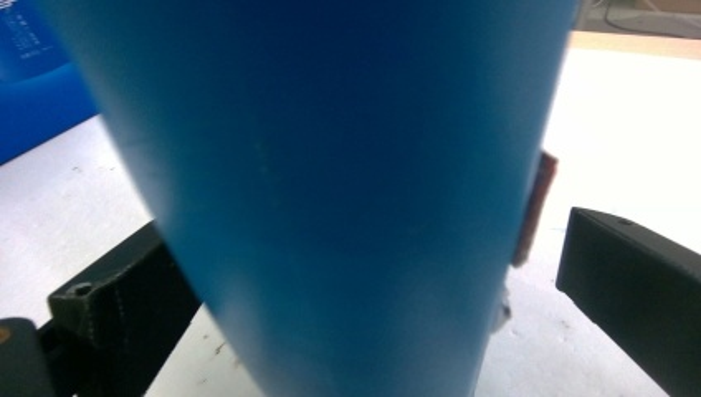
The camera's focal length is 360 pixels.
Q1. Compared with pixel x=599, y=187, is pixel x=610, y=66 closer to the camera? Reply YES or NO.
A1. NO.

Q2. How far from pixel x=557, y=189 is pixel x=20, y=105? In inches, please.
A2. 14.5

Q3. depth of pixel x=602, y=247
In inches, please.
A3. 3.2

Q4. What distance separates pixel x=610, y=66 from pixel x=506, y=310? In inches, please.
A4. 8.9

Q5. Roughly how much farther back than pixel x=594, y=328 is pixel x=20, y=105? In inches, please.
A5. 5.3

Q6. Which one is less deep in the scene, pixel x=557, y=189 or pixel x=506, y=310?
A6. pixel x=506, y=310

